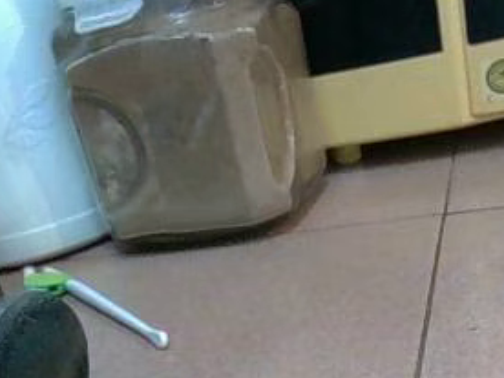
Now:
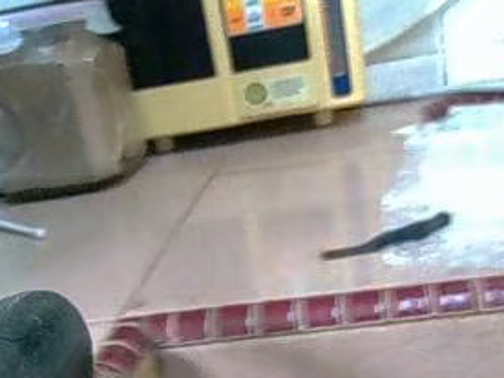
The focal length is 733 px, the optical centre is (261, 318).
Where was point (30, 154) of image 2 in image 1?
[153, 182]
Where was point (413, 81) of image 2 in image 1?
out of view
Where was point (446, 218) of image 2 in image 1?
out of view
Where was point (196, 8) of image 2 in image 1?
out of view
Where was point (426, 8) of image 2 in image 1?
out of view
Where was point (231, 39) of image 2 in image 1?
out of view
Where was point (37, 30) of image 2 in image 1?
out of view
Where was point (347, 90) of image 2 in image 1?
out of view
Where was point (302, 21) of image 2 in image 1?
out of view
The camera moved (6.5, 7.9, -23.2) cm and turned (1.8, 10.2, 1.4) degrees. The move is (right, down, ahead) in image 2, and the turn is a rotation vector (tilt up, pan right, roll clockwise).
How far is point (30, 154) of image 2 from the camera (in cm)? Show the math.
Match in image 1: (153, 182)
Lens distortion: small
Without the rotation = (153, 182) rotated by (-1.8, -10.2, -1.4) degrees = (12, 205)
Parallax in y = 205 - 154 = 51 px
Pixels from centre = 205 - 318 = -113 px
Depth = (focal length × move down - pixels from centre × move ahead) / parallax = (733 × 7.9 - (-113) × (-23.2)) / 51 = (5790.7 - 2621.6) / 51 = 3169.1 / 51 = 62.1 cm
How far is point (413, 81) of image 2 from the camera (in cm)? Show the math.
Match in image 1: out of view, so can't triangulate
Estimated depth ≈ 81.4 cm
